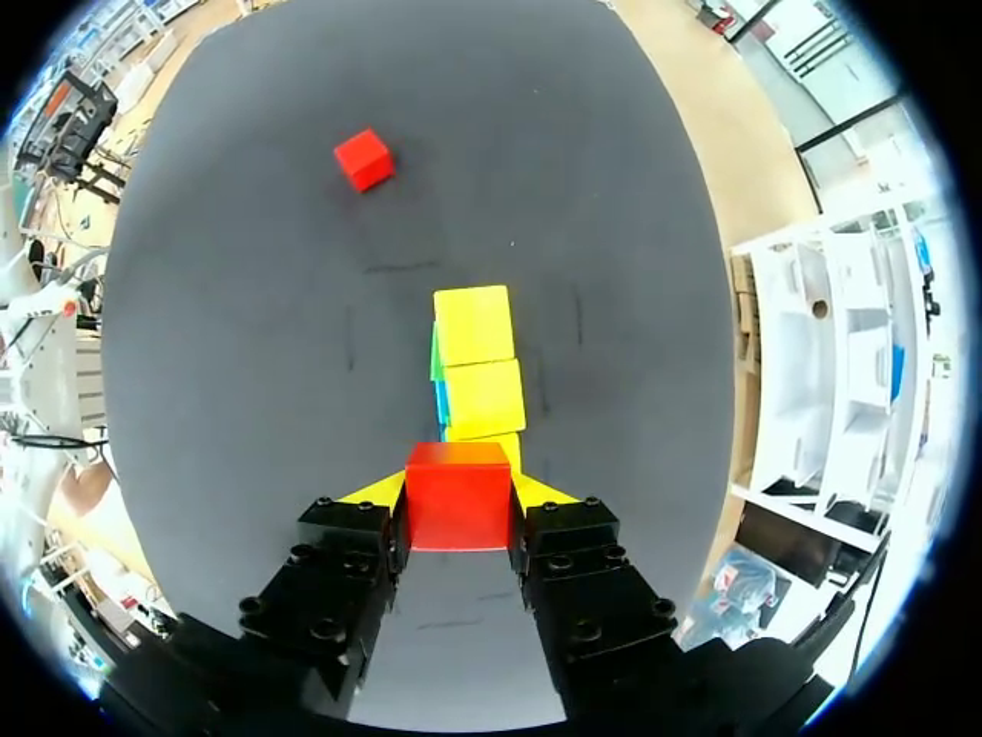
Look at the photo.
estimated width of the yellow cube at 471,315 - 3 cm
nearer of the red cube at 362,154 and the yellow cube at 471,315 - the yellow cube
